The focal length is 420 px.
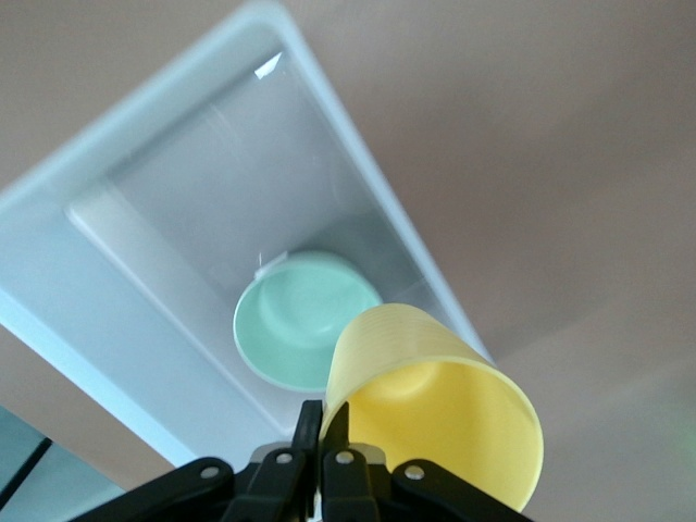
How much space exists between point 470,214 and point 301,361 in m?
0.195

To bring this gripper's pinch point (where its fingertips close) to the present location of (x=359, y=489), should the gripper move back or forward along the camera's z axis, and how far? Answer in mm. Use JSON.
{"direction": "back", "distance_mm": 64}

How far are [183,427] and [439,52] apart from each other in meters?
0.421

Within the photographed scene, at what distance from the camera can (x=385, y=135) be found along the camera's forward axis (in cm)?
31.5

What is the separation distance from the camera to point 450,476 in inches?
4.24

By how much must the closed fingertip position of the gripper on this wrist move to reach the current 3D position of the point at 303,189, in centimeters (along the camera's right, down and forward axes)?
(-2.7, -12.2, 16.7)

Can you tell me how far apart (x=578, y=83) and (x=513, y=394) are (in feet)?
0.840

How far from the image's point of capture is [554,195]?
0.339m

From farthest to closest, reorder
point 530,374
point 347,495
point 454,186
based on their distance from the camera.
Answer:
point 530,374 > point 454,186 > point 347,495

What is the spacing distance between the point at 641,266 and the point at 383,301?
9.07 inches

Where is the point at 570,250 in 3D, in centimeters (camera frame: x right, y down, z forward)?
(18.9, -1.3, 36.2)

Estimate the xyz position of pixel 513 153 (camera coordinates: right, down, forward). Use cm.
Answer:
(12.6, -8.6, 32.4)

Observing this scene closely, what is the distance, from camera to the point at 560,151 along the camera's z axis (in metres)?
0.324

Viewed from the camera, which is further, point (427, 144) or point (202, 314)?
point (202, 314)

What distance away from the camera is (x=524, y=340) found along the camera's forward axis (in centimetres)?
40.3

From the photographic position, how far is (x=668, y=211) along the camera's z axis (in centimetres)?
34.8

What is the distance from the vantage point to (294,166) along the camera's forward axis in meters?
0.323

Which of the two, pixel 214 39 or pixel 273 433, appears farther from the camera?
pixel 273 433

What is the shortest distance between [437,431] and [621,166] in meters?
0.268

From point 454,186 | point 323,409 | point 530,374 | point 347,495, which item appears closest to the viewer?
point 347,495

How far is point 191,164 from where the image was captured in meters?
0.320

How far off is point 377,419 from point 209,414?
0.923ft

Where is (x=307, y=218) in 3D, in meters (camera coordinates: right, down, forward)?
(-0.036, -0.039, 0.342)

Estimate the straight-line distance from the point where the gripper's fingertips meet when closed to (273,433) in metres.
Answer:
0.316

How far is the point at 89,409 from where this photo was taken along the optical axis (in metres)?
0.426

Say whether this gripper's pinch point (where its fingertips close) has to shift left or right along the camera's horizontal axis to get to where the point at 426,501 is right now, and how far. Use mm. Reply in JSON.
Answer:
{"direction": "right", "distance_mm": 28}
